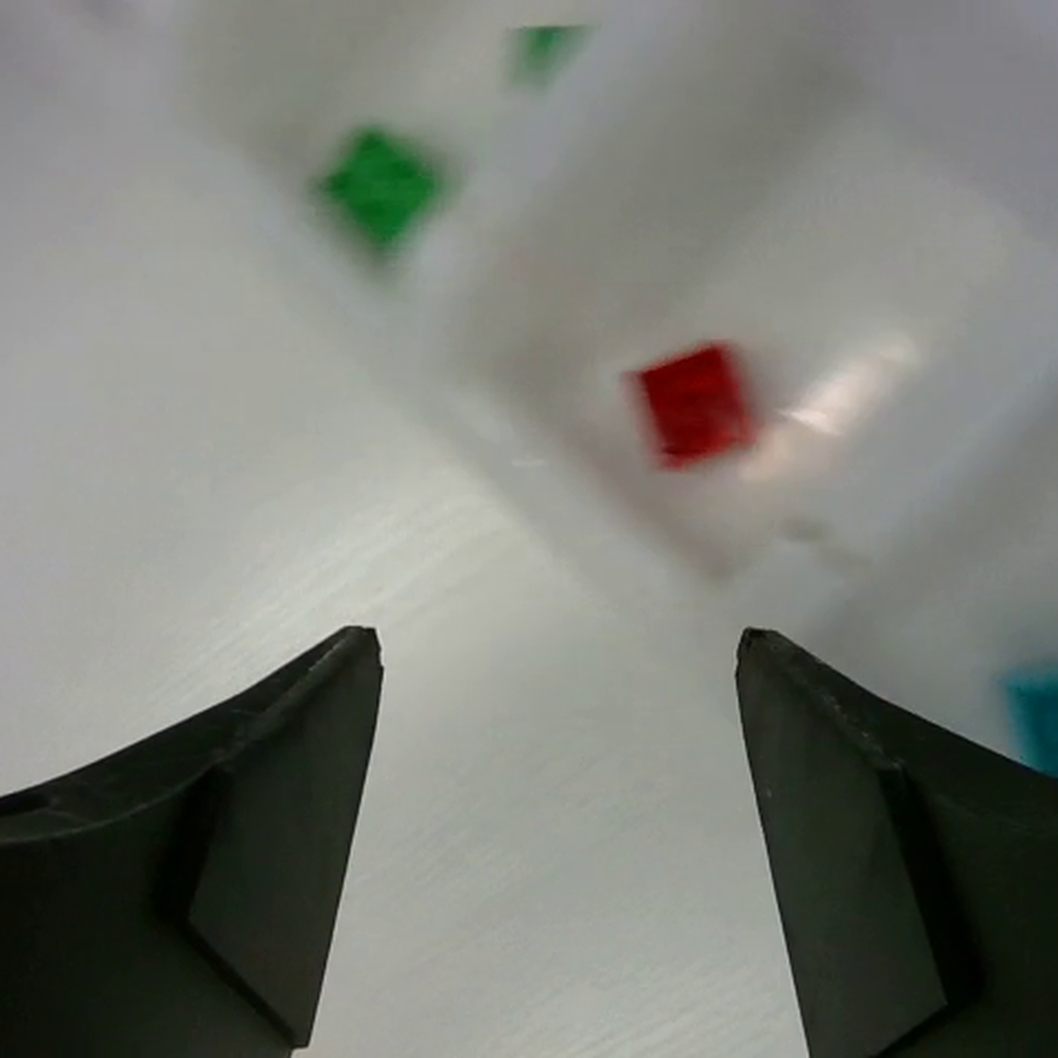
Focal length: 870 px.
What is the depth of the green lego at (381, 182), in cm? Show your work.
Actual size ~ 3.2 cm
Edge pixels: (351, 218), (411, 148)
Size in pixels = sqrt((411 - 351)**2 + (218 - 148)**2) = 92 px
Depth = focal length * actual size / size in pixels = 870 * 3.2 / 92 = 30.3 cm
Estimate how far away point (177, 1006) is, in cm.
7.5
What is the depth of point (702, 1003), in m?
0.281
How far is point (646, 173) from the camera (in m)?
0.276
